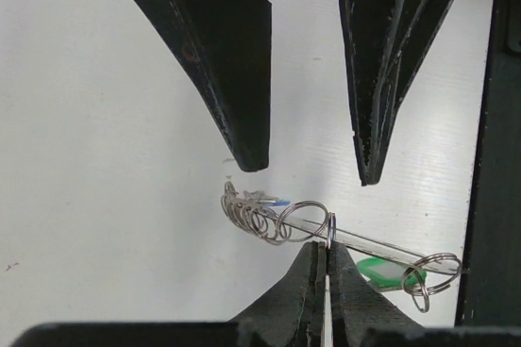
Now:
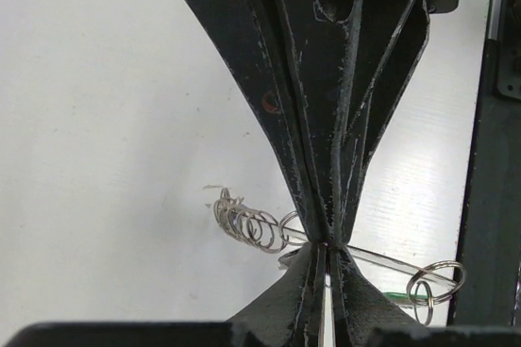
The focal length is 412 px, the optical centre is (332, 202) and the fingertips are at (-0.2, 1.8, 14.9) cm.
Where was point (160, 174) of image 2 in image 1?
[182, 152]
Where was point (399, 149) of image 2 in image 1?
[409, 112]
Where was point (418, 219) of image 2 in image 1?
[429, 180]
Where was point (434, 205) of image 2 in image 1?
[445, 166]
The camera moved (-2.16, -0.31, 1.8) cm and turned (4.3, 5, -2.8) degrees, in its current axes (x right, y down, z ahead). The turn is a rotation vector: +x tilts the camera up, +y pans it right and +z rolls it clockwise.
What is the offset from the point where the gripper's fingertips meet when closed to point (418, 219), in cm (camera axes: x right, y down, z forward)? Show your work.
Match in image 1: (429, 180)
Lens distortion: small
With the camera's turn undone = (429, 180) rotated by (-4.3, -5, 2.8) degrees = (392, 215)
Disparity in x = 392 − 418 = -26 px
Pixels from centre = 392 − 332 = 60 px
Depth = (focal length × move right − pixels from centre × move ahead) ÷ disparity = (412 × (-2.16) − 60 × 1.8) ÷ (-26) = (-889.92 − 108) ÷ (-26) = -997.92 ÷ (-26) = 38.4 cm
Right of the camera = (x − centre x) × depth ÷ focal length = (418 − 332) × 38.4 ÷ 412 = 8.0 cm
Down from the camera = (y − centre y) × depth ÷ focal length = (219 − 202) × 38.4 ÷ 412 = 1.6 cm
From the fingertips = (right, down, depth) − fingertips = (8.0, 1.6, 38.4) − (-0.2, 1.8, 14.9) = (8.2, -0.2, 23.5) cm
Between the fingers? no
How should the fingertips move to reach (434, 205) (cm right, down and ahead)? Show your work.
Match in image 1: (445, 166)
Lens distortion: small
With the camera's turn undone = (445, 166) rotated by (-4.3, -5, 2.8) degrees = (408, 202)
Disparity in x = 408 − 434 = -26 px
Pixels from centre = 408 − 332 = 76 px
Depth = (focal length × move right − pixels from centre × move ahead) ÷ disparity = (412 × (-2.16) − 76 × 1.8) ÷ (-26) = (-889.92 − 136.8) ÷ (-26) = -1026.72 ÷ (-26) = 39.5 cm
Right of the camera = (x − centre x) × depth ÷ focal length = (434 − 332) × 39.5 ÷ 412 = 9.8 cm
Down from the camera = (y − centre y) × depth ÷ focal length = (205 − 202) × 39.5 ÷ 412 = 0.3 cm
From the fingertips = (right, down, depth) − fingertips = (9.8, 0.3, 39.5) − (-0.2, 1.8, 14.9) = (10.0, -1.5, 24.6) cm
Between the fingers? no
